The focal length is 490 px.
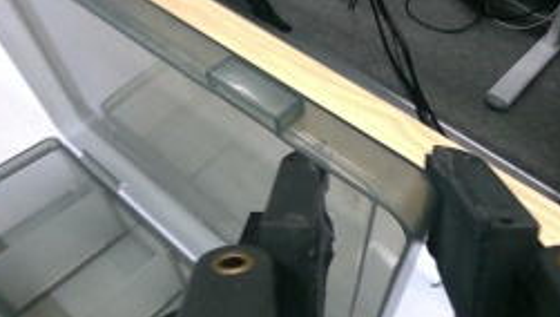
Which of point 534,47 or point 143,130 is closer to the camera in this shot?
point 143,130

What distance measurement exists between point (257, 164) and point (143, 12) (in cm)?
5.2

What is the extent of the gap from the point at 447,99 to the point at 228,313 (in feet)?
4.41

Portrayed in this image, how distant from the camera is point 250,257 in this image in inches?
2.75

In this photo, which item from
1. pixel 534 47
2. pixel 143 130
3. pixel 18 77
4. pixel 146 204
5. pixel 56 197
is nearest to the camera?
pixel 143 130

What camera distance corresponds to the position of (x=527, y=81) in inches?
51.52

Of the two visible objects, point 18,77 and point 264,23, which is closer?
point 18,77

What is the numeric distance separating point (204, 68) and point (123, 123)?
0.12m

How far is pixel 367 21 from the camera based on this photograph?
151.2 centimetres

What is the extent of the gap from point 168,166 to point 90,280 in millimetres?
90

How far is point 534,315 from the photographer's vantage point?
0.07 m

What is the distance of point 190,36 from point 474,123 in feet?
4.12

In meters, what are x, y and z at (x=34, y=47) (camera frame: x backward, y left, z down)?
(-0.219, 0.103, -0.047)

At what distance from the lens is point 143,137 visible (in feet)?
0.68

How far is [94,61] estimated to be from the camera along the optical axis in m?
0.19

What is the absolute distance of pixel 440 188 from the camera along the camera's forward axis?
0.292ft

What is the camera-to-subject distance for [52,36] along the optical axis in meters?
0.20

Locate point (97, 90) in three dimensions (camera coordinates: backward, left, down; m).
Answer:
(-0.205, 0.073, -0.027)

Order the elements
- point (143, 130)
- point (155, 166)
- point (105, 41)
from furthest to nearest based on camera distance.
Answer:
point (155, 166) → point (143, 130) → point (105, 41)

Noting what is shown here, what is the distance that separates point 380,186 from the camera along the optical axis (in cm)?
9.1

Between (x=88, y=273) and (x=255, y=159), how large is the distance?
0.16 metres

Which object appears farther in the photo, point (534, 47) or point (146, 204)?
point (534, 47)

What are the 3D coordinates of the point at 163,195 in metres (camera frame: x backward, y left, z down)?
(-0.240, 0.055, 0.018)
